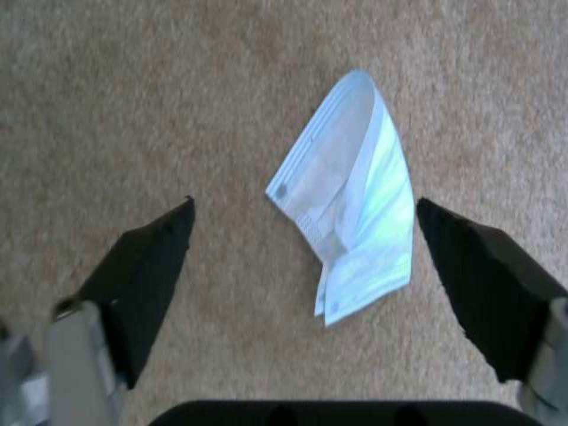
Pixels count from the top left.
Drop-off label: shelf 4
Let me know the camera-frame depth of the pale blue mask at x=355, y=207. About 7.6 inches
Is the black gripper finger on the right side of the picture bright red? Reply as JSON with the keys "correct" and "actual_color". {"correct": false, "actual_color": "black"}
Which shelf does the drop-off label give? Shelf 4
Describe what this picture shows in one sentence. A folded pale blue face mask lies on a beige carpet between the two black fingers of a gripper.
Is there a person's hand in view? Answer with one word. No
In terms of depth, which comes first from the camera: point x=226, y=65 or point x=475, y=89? Point x=226, y=65
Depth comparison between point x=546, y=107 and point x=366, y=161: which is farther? Point x=546, y=107
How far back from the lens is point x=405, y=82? About 8.4 inches
